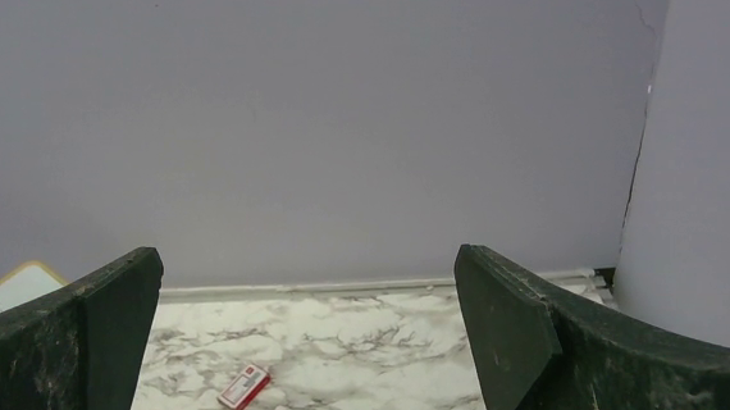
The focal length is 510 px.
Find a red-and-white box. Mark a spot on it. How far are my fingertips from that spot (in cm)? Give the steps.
Where the fingertips would meet: at (307, 255), depth ≈ 14.9 cm
Red-and-white box: at (252, 379), depth ≈ 72.0 cm
Forward = object depth − fingertip depth = 72.0 − 14.9 = 57.1 cm
Right of the fingertips ≈ -10.4 cm
Down from the fingertips ≈ 24.9 cm
Distance = √(forward² + right² + down²) = √(57.1² + (-10.4)² + 24.9²) = 63.2 cm
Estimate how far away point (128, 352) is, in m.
0.124
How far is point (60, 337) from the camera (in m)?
0.093
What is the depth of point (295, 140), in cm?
74.2
